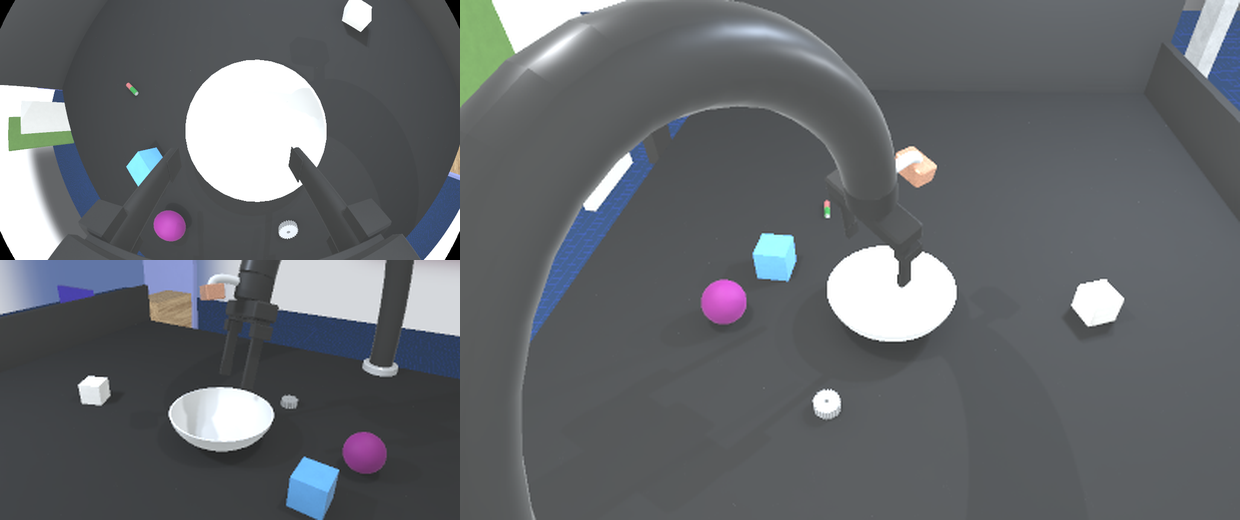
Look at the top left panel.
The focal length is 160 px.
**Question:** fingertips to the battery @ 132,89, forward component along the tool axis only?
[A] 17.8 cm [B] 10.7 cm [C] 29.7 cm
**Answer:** A

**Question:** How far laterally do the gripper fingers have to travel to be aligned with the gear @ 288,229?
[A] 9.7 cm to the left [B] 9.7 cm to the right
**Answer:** B

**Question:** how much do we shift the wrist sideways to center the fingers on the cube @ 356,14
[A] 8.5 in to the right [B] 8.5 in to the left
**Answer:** A

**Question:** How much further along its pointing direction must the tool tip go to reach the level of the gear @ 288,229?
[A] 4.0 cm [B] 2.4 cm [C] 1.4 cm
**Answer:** A

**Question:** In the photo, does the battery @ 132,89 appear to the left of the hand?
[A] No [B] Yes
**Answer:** B

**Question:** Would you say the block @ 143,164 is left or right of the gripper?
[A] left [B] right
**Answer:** A

